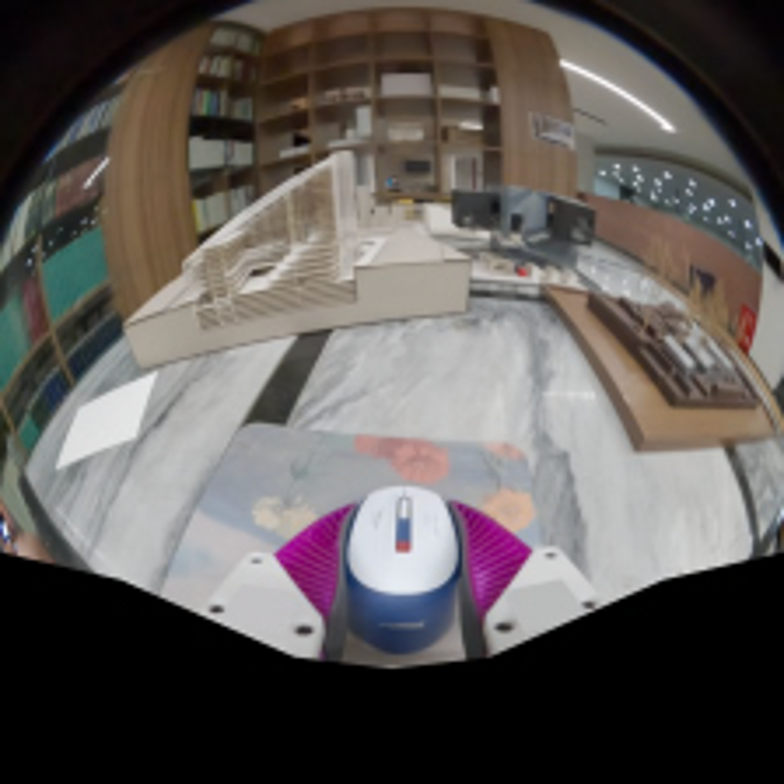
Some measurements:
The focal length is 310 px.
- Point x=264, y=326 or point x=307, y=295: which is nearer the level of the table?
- point x=264, y=326
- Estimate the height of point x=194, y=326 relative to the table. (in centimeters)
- 4.7 centimeters
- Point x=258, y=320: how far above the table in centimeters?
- 3.5 centimeters
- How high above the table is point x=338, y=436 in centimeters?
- 0.0 centimeters
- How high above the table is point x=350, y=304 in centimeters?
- 3.5 centimeters
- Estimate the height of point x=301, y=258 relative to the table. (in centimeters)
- 10.8 centimeters
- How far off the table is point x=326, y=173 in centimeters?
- 21.9 centimeters
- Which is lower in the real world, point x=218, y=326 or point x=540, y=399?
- point x=540, y=399
